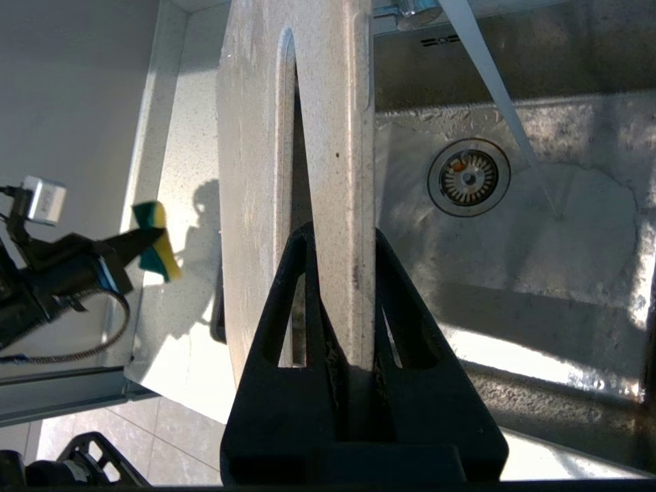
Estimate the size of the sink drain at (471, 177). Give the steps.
Physical size: about 11.2 cm
Edges: (428, 177), (509, 177)
Size in pixels = 509 - 428 = 81 px
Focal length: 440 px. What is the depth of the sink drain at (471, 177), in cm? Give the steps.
Depth = focal length * physical size / size in pixels = 440 * 11.2 / 81 = 60.8 cm
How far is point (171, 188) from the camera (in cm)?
69.2
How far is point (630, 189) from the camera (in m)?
0.527
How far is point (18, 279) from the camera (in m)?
0.411
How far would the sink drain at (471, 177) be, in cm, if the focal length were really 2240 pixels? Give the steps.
Depth = focal length * physical size / size in pixels = 2240 * 11.2 / 81 = 309.7 cm
